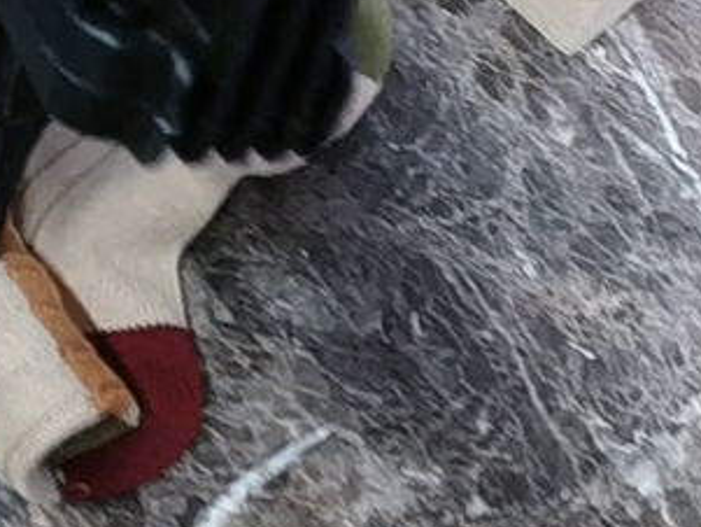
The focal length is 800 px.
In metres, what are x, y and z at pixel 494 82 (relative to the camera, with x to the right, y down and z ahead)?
(0.049, -0.058, 0.256)

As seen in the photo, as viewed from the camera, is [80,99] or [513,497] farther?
[513,497]

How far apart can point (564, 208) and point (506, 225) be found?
0.023 metres

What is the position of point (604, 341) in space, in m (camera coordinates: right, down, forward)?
(0.074, 0.023, 0.224)

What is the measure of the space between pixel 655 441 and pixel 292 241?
11.8 centimetres

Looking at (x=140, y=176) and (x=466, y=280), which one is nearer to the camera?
(x=140, y=176)

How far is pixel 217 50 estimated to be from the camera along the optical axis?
0.221 feet

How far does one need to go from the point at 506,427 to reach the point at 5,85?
0.482 feet

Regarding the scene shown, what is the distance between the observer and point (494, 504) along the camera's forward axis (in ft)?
0.639

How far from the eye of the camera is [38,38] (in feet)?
0.219

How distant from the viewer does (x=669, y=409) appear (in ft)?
0.722

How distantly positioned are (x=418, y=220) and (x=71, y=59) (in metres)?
0.166

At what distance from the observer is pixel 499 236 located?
9.05 inches

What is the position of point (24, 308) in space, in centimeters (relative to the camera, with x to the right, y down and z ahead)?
(-6.6, 1.0, 15.4)

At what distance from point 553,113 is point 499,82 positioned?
20mm

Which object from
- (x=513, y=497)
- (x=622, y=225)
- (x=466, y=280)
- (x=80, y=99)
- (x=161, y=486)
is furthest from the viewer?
(x=622, y=225)

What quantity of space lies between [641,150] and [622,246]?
0.134ft

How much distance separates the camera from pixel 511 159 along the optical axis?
0.244 meters

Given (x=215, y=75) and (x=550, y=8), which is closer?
(x=215, y=75)

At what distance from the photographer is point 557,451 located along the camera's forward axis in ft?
0.674

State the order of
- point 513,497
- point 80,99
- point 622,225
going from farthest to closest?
1. point 622,225
2. point 513,497
3. point 80,99

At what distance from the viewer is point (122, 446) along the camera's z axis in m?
0.172

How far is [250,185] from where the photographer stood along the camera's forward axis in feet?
0.708
